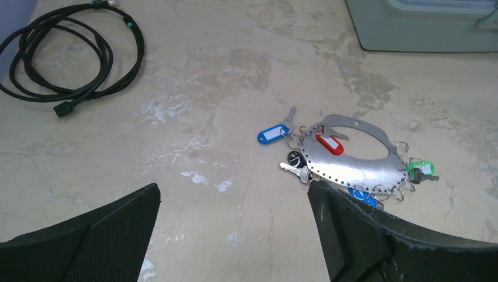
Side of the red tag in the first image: right.
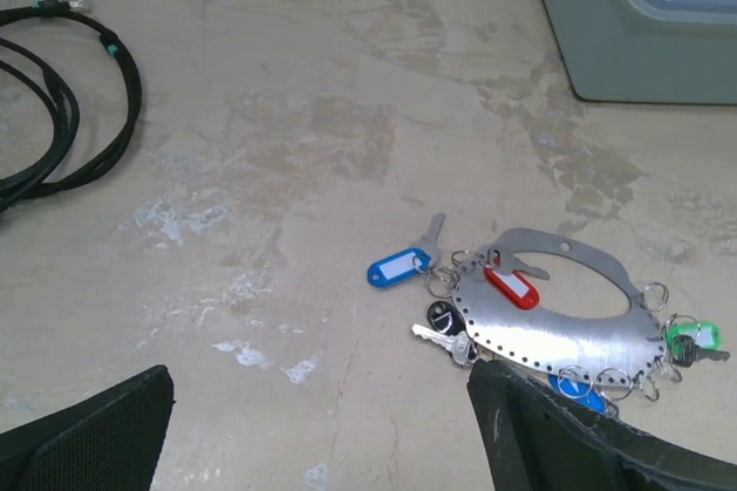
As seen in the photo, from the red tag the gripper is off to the left.
